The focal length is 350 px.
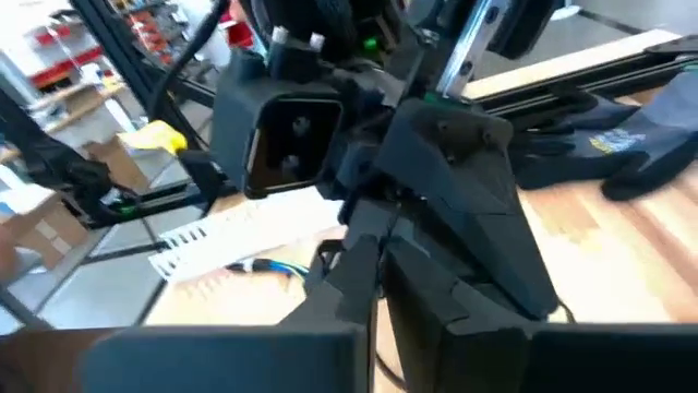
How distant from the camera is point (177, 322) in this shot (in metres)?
0.40

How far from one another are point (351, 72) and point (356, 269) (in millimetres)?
111

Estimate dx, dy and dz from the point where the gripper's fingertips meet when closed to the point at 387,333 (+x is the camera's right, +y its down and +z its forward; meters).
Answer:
(0.024, 0.100, 0.193)

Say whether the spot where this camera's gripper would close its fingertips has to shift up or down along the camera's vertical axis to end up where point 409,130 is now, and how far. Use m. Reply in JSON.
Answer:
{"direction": "up", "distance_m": 0.042}

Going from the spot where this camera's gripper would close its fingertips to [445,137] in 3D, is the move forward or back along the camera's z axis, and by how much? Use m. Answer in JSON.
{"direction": "forward", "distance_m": 0.028}

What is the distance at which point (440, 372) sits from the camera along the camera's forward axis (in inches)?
2.39

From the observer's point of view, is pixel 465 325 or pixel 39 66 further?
pixel 39 66

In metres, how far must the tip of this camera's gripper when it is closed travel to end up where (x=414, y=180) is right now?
0.04

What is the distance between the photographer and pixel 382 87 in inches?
6.24

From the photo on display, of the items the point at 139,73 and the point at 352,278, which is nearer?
the point at 352,278

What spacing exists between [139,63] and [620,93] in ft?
2.08

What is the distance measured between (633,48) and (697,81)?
0.21 meters

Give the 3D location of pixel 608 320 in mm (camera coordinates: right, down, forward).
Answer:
(187, 90, 251)

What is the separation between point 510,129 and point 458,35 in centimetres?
4.5

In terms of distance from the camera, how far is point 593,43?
225.7 centimetres

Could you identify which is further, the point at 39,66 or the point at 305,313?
the point at 39,66

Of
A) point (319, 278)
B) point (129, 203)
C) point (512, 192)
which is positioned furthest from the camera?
point (129, 203)

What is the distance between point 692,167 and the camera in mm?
332

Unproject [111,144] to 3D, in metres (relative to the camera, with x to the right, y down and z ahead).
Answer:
(-1.846, -0.392, 2.744)

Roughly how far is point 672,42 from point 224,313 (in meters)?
0.68

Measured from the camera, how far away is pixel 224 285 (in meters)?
0.42

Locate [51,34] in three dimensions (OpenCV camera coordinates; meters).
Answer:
(-3.355, -1.817, 3.973)

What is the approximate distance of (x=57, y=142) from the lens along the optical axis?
1.877 ft

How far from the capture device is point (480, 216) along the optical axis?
0.407 feet

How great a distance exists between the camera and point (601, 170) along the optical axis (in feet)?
1.17

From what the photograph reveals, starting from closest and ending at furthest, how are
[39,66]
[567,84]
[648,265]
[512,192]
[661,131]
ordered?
[512,192], [648,265], [661,131], [567,84], [39,66]

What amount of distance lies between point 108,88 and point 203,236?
10.513 ft
